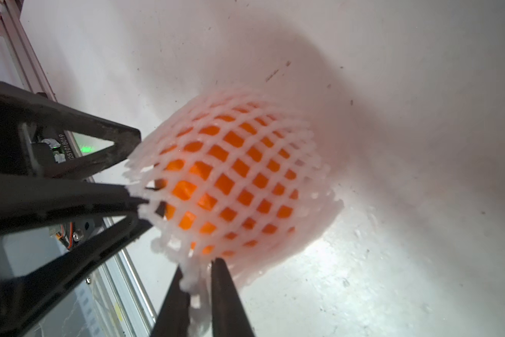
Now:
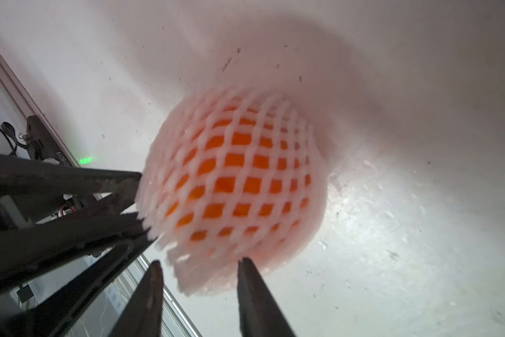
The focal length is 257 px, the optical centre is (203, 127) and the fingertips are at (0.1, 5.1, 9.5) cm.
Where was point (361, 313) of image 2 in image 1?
out of view
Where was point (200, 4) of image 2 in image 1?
[255, 11]
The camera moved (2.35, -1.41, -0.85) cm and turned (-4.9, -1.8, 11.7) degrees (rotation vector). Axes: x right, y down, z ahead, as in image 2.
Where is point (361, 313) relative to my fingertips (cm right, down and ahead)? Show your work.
Same point in image 1: out of view, so can't triangulate
Depth by eye ~ 14.3 cm
Right of the camera ~ 8.9 cm
Down from the camera ~ 9.7 cm
Offset = (right, down, depth) - fingertips = (8.9, 9.7, 14.3) - (0.1, 5.1, 9.5) = (8.8, 4.6, 4.8) cm
Would closing now pinch that exact spot? no
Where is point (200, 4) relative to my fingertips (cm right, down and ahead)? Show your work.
Same point in image 1: (255, 11)
Lens distortion: small
With the camera's turn undone = (255, 11) rotated by (4.9, 1.8, -11.7) degrees = (238, -27)
Parallax in x = 238 - 200 = 38 px
Pixels from centre = 238 - 203 = 35 px
Depth = (focal length * move right - pixels from centre * move ahead) / parallax = (257 * 2.35 - 35 * (-0.85)) / 38 = (603.95 - (-29.75)) / 38 = 633.7 / 38 = 16.7 cm
Right of the camera ~ -0.2 cm
Down from the camera ~ -7.5 cm
Offset = (right, down, depth) - fingertips = (-0.2, -7.5, 16.7) - (0.1, 5.1, 9.5) = (-0.3, -12.6, 7.2) cm
Would closing now pinch that exact spot? no
